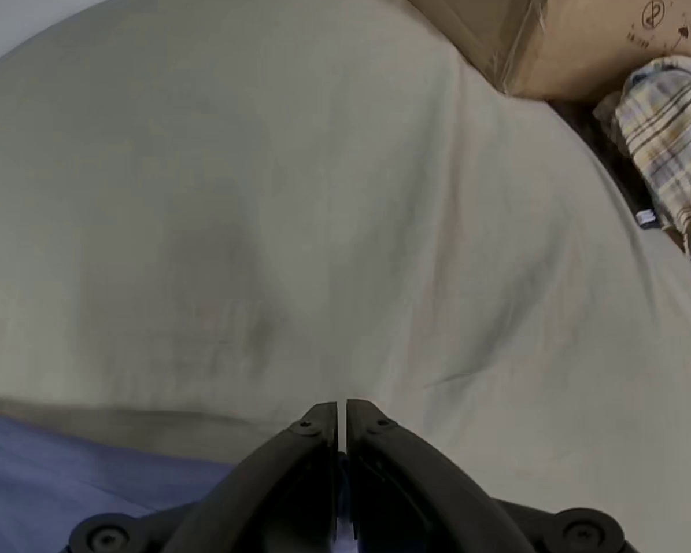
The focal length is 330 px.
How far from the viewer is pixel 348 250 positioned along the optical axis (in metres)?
0.174

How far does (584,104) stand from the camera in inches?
10.54

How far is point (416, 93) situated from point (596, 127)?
20.2cm

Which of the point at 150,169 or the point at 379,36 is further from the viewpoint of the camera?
the point at 379,36

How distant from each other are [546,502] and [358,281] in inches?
6.14

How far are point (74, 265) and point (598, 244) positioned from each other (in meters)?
0.350

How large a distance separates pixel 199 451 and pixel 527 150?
29.2 centimetres

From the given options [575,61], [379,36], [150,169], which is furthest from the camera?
[379,36]

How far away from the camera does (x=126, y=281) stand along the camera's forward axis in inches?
6.26

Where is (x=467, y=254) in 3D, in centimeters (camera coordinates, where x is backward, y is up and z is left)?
(-17.7, 1.2, -6.9)

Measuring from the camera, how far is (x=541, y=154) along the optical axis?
221 millimetres

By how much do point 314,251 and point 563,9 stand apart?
0.938 feet

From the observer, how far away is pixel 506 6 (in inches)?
8.20

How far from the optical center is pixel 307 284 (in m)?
0.165

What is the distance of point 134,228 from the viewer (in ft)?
0.567

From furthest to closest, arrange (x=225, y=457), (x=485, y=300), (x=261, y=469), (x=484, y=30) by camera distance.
1. (x=484, y=30)
2. (x=485, y=300)
3. (x=225, y=457)
4. (x=261, y=469)

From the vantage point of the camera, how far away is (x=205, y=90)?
0.754 feet

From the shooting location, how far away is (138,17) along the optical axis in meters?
0.322

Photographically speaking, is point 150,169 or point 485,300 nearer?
point 485,300

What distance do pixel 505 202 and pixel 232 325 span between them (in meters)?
0.180

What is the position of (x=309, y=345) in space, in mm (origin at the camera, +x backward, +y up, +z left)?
(-152, -32, 17)

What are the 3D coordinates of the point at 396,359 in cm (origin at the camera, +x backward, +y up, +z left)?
(-15.1, -3.9, -2.4)

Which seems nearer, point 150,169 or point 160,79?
point 150,169
